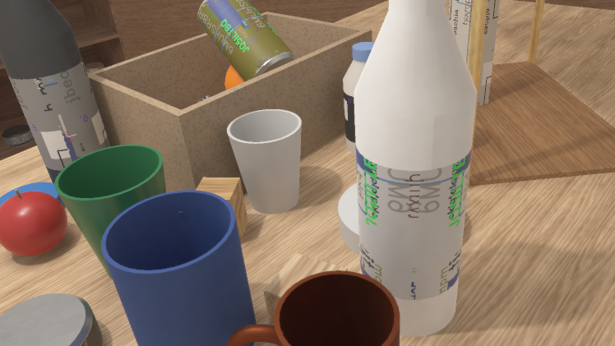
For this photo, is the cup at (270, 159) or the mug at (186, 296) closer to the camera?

the mug

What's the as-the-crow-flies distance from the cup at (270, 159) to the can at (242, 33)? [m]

0.18 metres

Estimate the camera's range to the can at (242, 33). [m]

0.59 metres

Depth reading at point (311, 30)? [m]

0.72 metres

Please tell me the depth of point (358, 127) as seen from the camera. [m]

0.33 metres

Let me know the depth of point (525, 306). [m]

0.41 metres

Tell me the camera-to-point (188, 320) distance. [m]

0.34 metres

